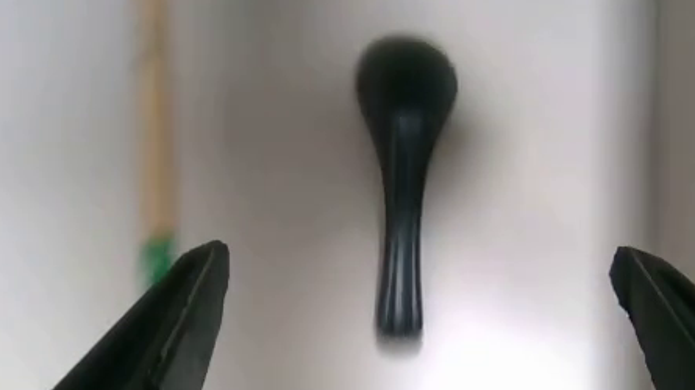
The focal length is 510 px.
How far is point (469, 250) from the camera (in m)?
0.245
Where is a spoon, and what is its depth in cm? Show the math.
Location: (402, 178)
Edges: (406, 38), (406, 345)
Apparent size = 345 - 38 = 307 px
True size ≈ 14.0 cm
Distance = focal length · true size / apparent size = 510 · 14.0 / 307 = 23.3 cm
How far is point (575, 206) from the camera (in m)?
0.246
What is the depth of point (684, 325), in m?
0.095
